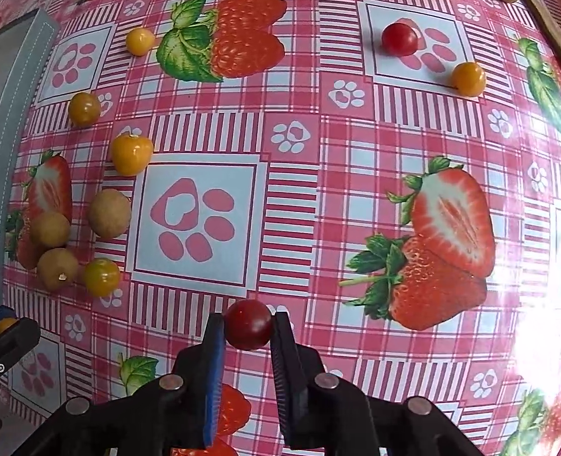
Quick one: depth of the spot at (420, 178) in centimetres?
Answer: 14.6 cm
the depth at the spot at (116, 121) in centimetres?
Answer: 16.8 cm
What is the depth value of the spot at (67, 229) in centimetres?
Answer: 15.5 cm
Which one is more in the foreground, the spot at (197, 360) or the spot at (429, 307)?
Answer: the spot at (197, 360)
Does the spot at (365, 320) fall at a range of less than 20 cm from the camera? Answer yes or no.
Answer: yes
